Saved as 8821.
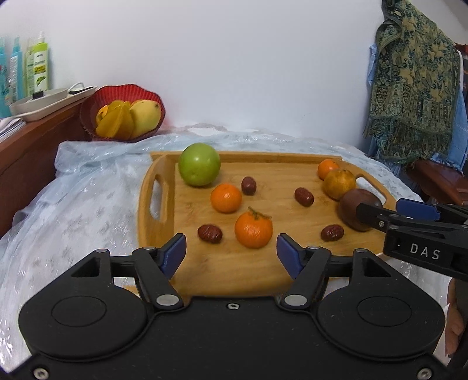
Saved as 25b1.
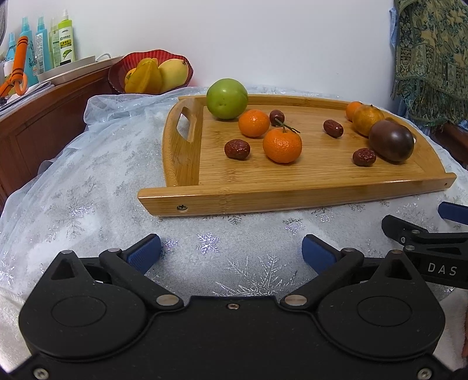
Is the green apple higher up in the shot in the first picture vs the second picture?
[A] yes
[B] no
[B] no
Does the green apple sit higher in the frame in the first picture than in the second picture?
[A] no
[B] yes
[A] no
